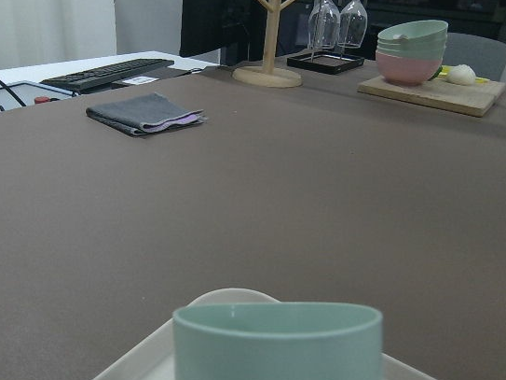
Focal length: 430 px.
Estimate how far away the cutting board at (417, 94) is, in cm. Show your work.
Real size ≈ 25.4 cm
Edges: (363, 92), (496, 99)
Size in the image = √((496 - 363)² + (99 - 92)²) = 133 px
Depth = focal length · real size / size in the image = 430 · 25.4 / 133 = 82.1 cm
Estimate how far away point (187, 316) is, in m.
0.18
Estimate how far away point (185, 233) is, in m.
0.36
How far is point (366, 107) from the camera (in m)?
0.77
